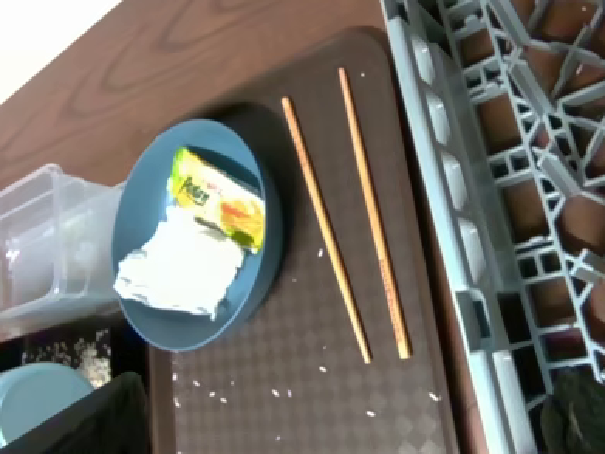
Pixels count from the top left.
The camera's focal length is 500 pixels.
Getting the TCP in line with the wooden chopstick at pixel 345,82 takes 3 millimetres to the right and 9 millimetres up.
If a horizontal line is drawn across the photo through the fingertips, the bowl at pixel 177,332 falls above it.
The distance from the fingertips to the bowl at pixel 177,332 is 385 millimetres.
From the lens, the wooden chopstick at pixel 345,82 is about 416 millimetres away.
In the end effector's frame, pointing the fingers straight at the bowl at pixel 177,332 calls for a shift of 146 millimetres to the left and 198 millimetres down.
